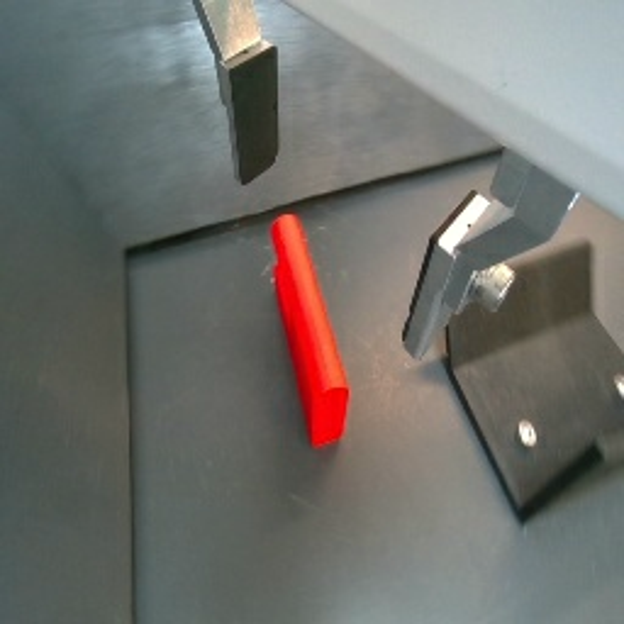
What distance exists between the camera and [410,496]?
0.220 m

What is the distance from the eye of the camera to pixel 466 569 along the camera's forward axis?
0.203 m

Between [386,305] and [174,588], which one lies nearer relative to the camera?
[174,588]

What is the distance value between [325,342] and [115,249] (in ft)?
0.594

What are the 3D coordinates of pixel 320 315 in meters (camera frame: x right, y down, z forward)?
(0.009, 0.000, 0.214)

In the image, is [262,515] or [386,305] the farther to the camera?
[386,305]

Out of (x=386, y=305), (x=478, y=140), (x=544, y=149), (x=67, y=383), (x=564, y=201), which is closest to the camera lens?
(x=544, y=149)

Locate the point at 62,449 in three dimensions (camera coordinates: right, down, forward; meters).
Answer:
(-0.123, 0.051, 0.192)

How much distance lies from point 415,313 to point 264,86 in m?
0.092

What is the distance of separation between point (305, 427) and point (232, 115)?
0.478ft

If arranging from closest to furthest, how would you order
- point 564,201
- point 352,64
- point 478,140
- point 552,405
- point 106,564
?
point 564,201
point 106,564
point 552,405
point 352,64
point 478,140

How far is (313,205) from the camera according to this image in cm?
33.4

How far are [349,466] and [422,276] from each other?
13.8 centimetres

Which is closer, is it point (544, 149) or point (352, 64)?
point (544, 149)

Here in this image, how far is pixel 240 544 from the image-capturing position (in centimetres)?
20.7

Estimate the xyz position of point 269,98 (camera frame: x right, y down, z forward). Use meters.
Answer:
(-0.015, -0.067, 0.158)

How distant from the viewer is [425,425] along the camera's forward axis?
0.241 metres

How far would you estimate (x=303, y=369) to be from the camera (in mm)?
218

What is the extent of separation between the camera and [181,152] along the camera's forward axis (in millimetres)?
298

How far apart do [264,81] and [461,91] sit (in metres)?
0.104

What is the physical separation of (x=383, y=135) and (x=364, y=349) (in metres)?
0.155

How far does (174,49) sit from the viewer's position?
29.1 cm

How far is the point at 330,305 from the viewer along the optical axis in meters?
0.284
